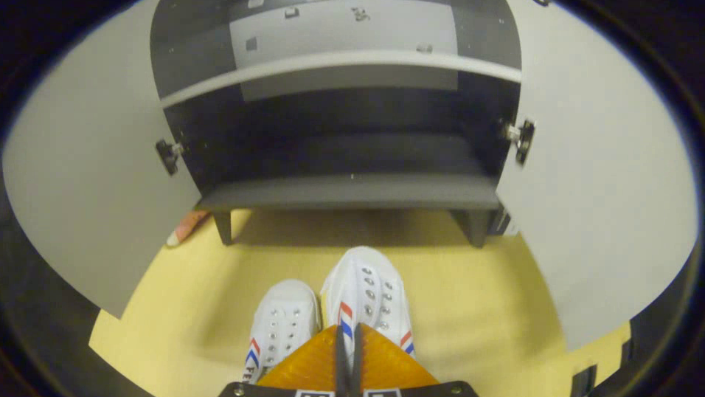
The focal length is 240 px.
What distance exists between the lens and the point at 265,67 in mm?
217

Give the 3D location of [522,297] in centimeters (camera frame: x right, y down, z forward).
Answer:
(26.1, 15.6, 25.8)

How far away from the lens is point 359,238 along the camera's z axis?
391 mm

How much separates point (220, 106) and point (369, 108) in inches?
12.93

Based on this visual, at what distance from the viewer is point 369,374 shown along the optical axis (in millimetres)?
75

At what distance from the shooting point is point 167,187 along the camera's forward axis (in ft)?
0.84

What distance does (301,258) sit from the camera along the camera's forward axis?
1.187 feet

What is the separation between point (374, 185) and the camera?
316 millimetres

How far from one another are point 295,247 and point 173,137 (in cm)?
29.1

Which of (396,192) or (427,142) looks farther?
(427,142)

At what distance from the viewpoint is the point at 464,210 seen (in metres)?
0.43

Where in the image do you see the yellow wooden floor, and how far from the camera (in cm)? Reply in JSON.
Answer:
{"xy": [463, 299], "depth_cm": 27.6}

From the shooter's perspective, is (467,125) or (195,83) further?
(467,125)

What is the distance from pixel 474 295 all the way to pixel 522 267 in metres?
0.12

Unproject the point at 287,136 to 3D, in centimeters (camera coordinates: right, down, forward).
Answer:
(-15.6, -17.7, 54.6)

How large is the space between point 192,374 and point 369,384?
32.1cm

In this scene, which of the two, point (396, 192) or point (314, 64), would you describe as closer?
point (314, 64)

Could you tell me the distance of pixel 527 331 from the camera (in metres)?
0.21
